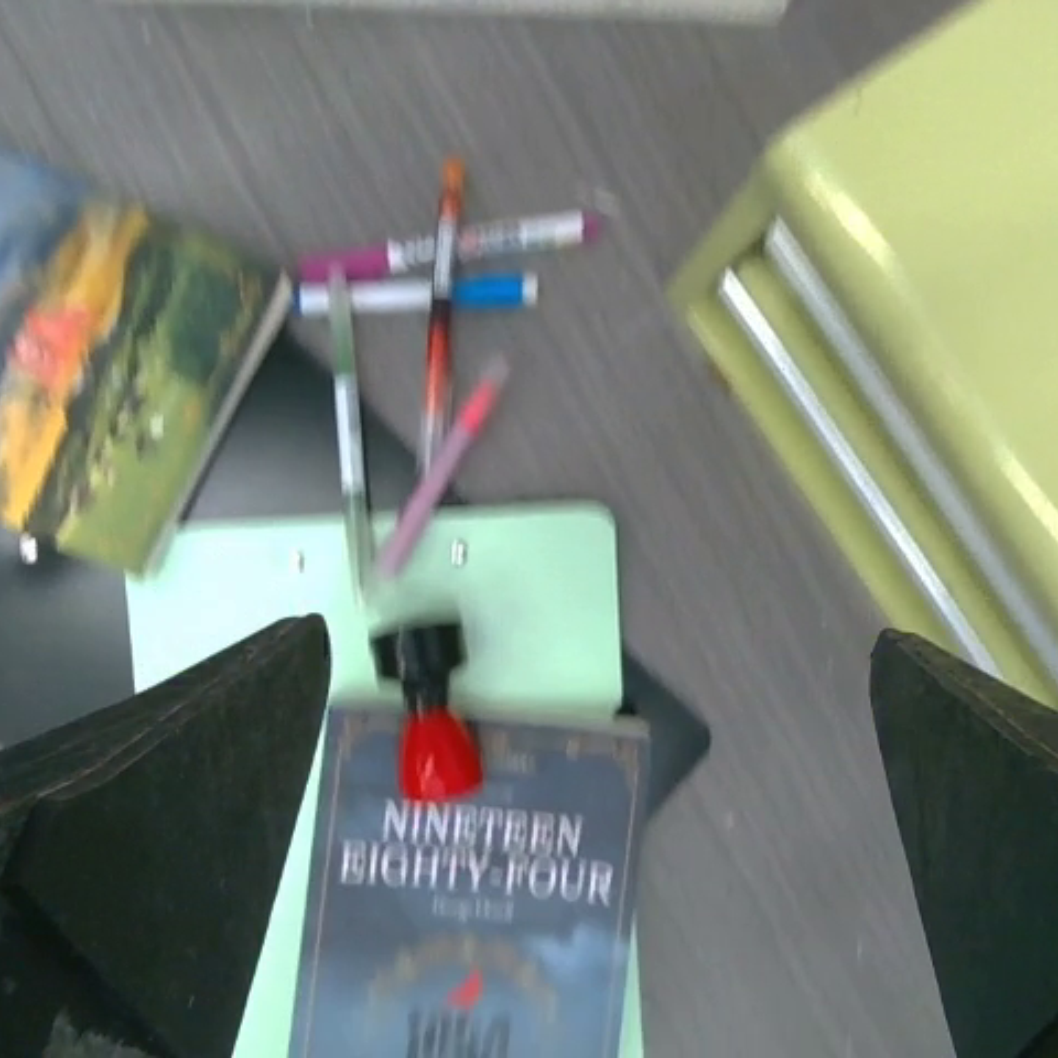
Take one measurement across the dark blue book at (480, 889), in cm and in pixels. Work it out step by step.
Actual size: about 14.3 cm
Endpoints: (312, 882), (634, 897)
Size in the image = sqrt((634 - 312)^2 + (897 - 882)^2) = 322 px
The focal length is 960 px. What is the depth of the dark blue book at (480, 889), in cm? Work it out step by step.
Distance from the camera = focal length * actual size / size in the image = 960 * 14.3 / 322 = 42.6 cm
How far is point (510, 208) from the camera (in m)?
0.46
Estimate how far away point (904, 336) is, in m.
0.30
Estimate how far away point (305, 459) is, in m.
0.44
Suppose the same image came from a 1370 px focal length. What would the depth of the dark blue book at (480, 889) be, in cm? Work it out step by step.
Distance from the camera = focal length * actual size / size in the image = 1370 * 14.3 / 322 = 60.8 cm
